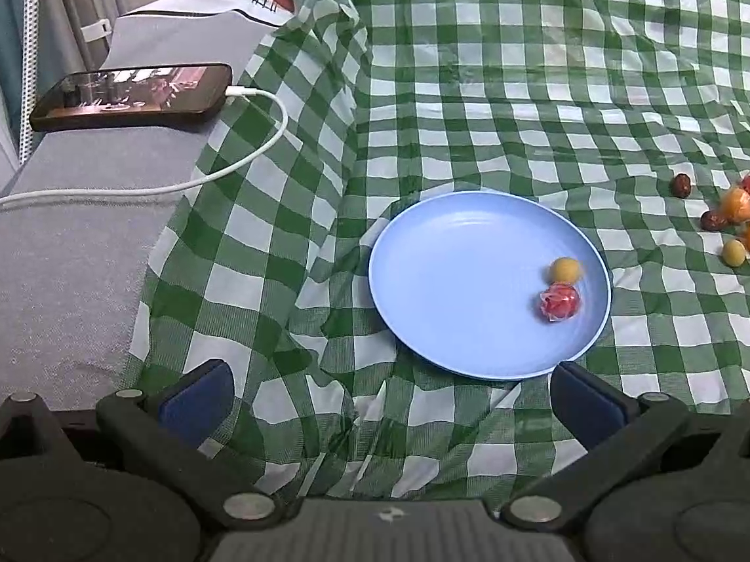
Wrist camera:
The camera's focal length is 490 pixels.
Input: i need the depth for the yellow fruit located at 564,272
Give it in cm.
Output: 40.1 centimetres.
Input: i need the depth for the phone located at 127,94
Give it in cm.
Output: 31.9 centimetres.
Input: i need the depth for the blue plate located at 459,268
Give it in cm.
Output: 41.7 centimetres.
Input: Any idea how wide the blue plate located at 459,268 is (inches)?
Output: 7.9 inches.
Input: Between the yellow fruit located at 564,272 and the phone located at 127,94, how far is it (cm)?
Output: 38.4 centimetres.
